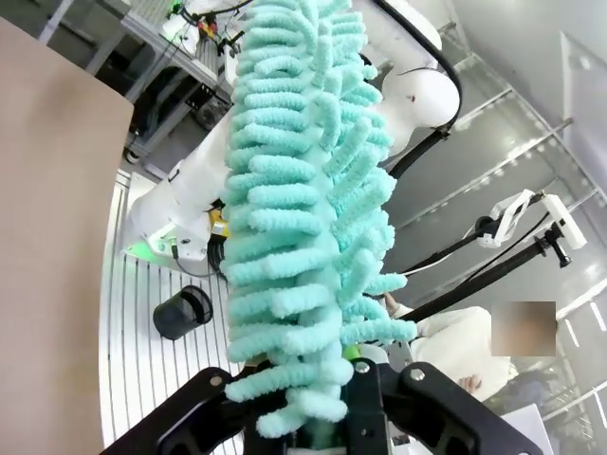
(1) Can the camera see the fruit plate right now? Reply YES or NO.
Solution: NO
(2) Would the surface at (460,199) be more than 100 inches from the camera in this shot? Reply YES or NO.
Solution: NO
